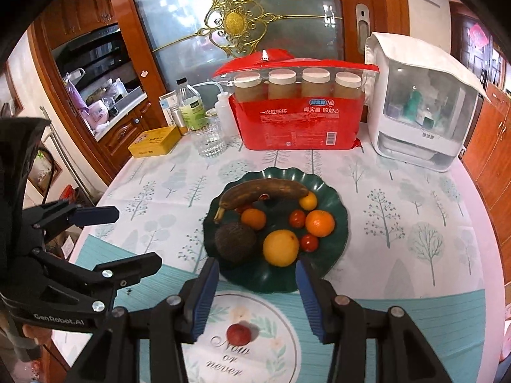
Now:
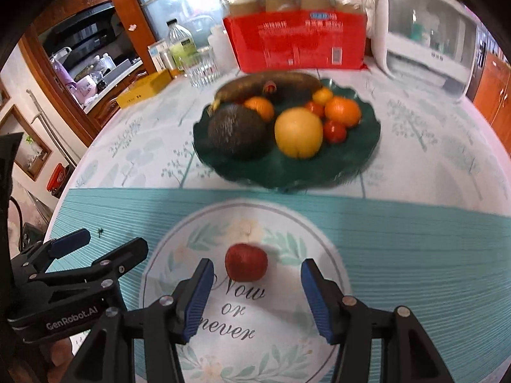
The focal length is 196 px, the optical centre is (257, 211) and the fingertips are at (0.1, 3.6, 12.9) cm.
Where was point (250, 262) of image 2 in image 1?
[241, 334]
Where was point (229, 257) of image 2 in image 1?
[228, 330]
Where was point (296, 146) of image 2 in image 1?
[277, 259]
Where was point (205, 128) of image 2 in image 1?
[212, 229]
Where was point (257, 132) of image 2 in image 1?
[249, 243]
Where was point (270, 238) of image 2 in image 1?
[255, 319]
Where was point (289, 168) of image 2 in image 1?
[270, 275]
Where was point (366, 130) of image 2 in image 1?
[337, 238]
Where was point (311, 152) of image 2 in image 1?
[288, 263]
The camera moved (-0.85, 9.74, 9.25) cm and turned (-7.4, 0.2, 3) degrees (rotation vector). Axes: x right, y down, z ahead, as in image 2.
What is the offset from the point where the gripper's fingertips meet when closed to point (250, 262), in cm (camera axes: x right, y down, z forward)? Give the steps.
Match in image 1: (241, 334)
Lens distortion: too large to triangulate
Depth by eye ≈ 14.0 cm
Right of the camera = (x − centre x) × depth ÷ focal length = (250 − 257) × 14.0 ÷ 196 = -0.5 cm
Down from the camera = (y − centre y) × depth ÷ focal length = (262 − 211) × 14.0 ÷ 196 = 3.6 cm
From the fingertips = (right, down, depth) − fingertips = (-0.5, 3.6, 14.0) − (0.1, 3.6, 12.9) = (-0.6, 0.0, 1.1) cm
Between the fingers? maybe
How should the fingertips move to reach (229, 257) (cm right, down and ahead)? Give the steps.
Match in image 1: (228, 330)
Lens distortion: too large to triangulate
Depth by eye ≈ 14.7 cm
Right of the camera ≈ -2.2 cm
Down from the camera ≈ 3.6 cm
From the fingertips = (right, down, depth) − fingertips = (-2.2, 3.6, 14.7) − (0.1, 3.6, 12.9) = (-2.3, 0.0, 1.8) cm
Between the fingers? no
